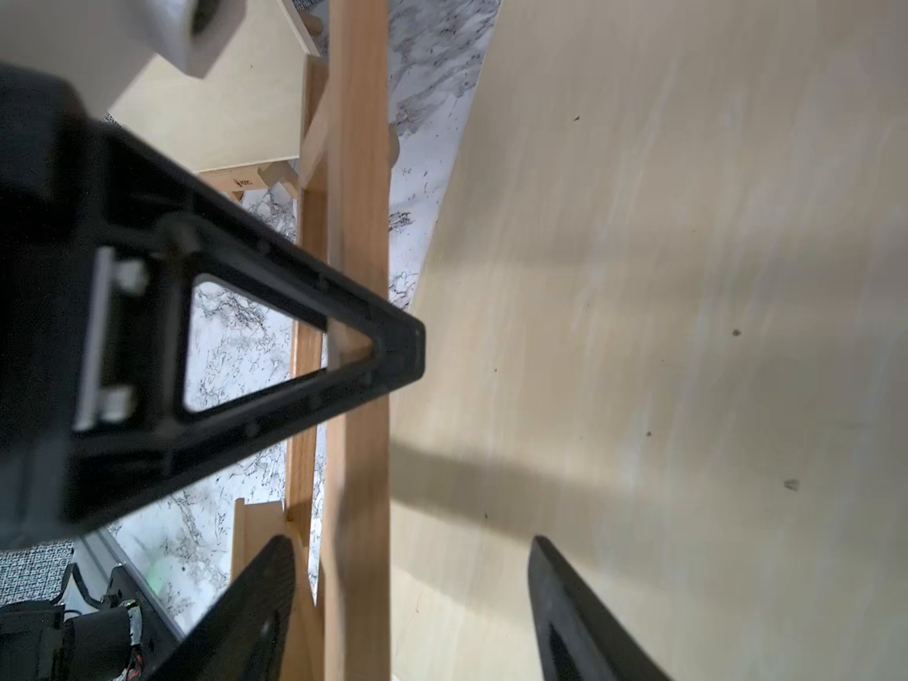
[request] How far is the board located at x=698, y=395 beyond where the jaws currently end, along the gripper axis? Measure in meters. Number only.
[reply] 0.085
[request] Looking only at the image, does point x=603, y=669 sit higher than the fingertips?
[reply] no
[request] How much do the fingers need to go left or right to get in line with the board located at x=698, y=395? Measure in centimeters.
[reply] right 12.8
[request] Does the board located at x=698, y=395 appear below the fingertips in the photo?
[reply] no
